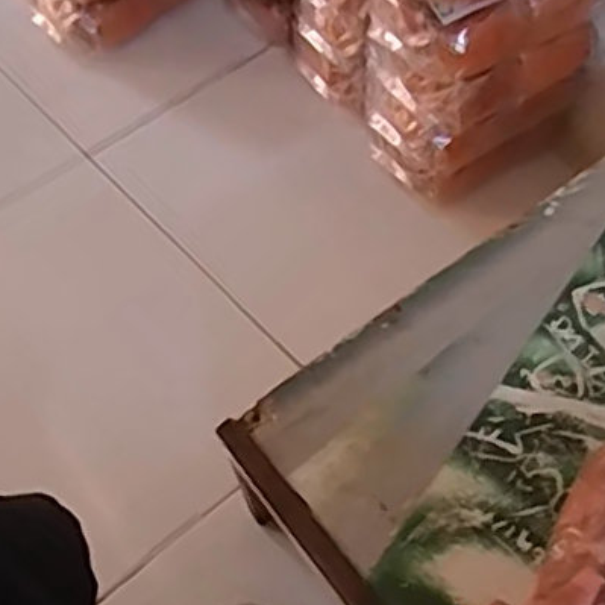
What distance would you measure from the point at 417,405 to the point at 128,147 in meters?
0.521

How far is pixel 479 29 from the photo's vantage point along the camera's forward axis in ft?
2.349

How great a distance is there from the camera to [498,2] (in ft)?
2.323

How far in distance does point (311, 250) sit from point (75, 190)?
0.249 m

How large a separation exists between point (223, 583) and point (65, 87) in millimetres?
628

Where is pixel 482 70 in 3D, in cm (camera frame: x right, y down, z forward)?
(15.5, -19.6, 74.9)

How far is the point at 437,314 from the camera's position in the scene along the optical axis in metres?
0.619

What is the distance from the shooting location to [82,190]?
91.6 centimetres

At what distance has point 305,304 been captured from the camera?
0.957m

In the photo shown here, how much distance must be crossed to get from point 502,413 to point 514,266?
118mm

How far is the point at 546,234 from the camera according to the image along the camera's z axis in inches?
25.30

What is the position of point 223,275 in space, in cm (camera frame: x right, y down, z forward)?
(-8.3, -2.7, 96.4)

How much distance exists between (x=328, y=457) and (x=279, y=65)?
0.565 m

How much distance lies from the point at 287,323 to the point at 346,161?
18.5cm

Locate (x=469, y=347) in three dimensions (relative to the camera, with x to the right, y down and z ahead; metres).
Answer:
(0.117, 0.033, 0.602)

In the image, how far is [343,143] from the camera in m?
0.950

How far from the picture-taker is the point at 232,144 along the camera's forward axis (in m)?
0.968

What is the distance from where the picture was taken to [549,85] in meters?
0.810
